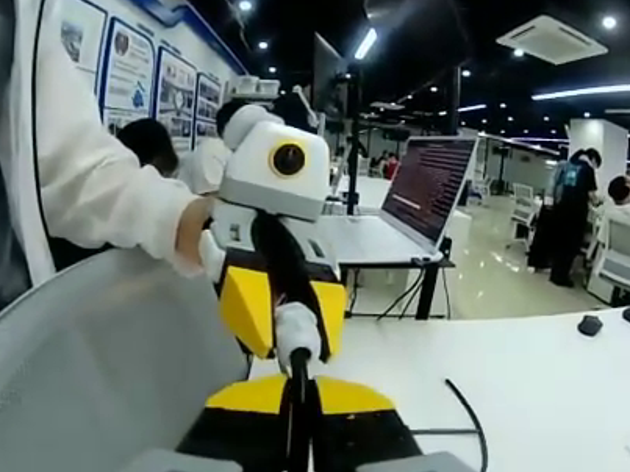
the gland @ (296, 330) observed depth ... 135mm
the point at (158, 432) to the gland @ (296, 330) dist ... 245mm
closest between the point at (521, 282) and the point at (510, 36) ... The point at (510, 36)
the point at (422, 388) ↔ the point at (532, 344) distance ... 309mm
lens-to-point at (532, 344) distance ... 556mm
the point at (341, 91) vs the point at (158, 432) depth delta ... 1318mm
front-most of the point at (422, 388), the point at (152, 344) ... The point at (152, 344)
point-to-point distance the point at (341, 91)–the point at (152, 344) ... 1565mm
